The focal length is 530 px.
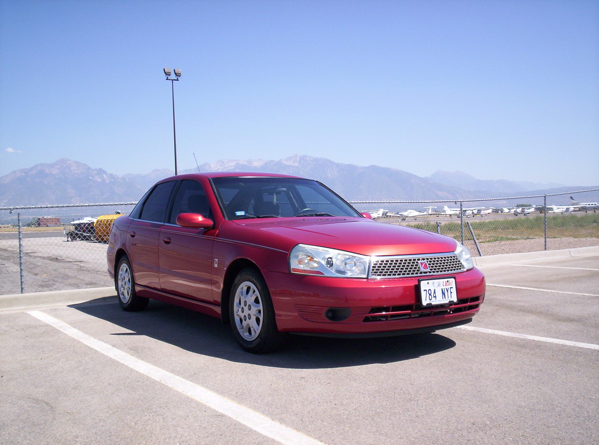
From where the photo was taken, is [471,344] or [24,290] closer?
[471,344]

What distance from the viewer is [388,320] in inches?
157

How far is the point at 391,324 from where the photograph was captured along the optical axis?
13.1 feet

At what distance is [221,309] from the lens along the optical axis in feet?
15.6

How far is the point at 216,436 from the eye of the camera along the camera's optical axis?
2.74 m

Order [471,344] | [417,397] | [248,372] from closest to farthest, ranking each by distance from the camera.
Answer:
1. [417,397]
2. [248,372]
3. [471,344]

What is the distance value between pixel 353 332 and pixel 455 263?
1116 mm

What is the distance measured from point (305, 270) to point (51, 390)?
1946 mm

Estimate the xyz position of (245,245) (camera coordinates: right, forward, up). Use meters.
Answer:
(-0.45, 4.47, -0.19)

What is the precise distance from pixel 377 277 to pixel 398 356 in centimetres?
77

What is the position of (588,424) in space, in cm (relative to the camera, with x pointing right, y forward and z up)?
(153, 281, -107)

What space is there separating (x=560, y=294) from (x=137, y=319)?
5538 mm

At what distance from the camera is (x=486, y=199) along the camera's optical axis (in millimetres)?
11523

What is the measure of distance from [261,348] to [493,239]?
21.9 m

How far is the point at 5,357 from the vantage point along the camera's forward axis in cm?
451

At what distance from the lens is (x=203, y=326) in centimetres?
578

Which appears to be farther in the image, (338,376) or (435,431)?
(338,376)

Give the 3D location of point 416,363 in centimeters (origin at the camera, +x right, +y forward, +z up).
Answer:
(90, 407, -108)

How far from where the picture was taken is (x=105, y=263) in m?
16.2

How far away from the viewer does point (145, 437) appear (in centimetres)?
276

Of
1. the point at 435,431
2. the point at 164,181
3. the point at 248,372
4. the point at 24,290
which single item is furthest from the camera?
the point at 24,290

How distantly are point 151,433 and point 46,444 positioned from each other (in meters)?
0.52

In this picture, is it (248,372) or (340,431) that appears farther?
(248,372)
